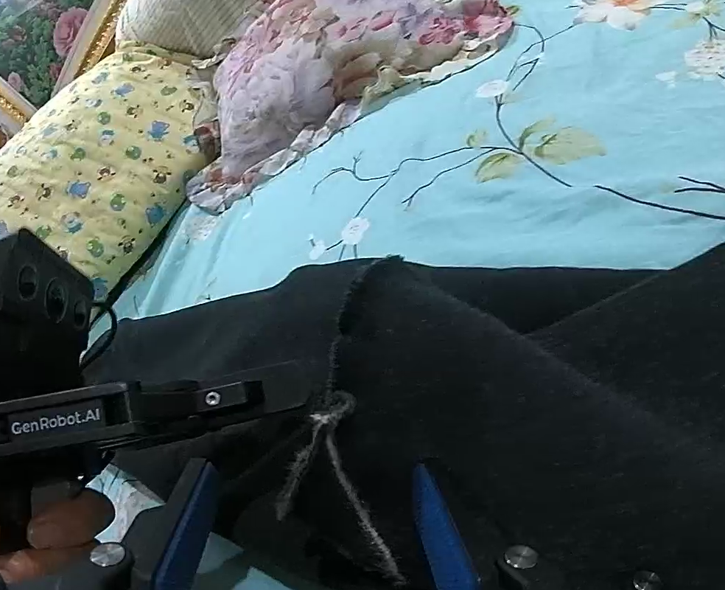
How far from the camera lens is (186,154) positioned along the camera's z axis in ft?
2.024

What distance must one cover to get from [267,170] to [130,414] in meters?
0.446

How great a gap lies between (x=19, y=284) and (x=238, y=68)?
0.517 meters

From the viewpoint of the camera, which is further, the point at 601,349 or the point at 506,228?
the point at 506,228

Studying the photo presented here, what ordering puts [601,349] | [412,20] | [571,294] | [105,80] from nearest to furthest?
[601,349] < [571,294] < [412,20] < [105,80]

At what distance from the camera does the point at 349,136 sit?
44.1 cm

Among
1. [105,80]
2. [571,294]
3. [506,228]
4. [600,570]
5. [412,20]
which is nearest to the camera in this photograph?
[600,570]

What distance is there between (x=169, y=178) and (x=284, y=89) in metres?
0.229

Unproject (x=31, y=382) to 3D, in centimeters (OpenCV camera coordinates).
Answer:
(-14.3, 3.4, 15.5)

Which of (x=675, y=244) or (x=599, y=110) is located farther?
(x=599, y=110)

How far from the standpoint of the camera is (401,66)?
43.0 cm

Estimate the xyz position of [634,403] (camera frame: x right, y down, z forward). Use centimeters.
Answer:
(7.7, 2.8, 10.8)

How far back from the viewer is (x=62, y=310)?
18.9 centimetres

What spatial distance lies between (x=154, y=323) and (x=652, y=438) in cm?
37.6

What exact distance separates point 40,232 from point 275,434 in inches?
22.03

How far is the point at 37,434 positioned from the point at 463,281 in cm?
16.8

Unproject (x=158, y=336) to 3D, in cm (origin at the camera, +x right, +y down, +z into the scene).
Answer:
(-17.1, 3.2, 35.3)

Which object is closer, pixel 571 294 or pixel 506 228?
pixel 571 294

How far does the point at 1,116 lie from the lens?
1210 mm

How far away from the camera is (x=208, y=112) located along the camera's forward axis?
0.631 meters

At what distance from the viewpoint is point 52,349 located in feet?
0.578

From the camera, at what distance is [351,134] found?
44.0 centimetres

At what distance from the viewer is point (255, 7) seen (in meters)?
0.543
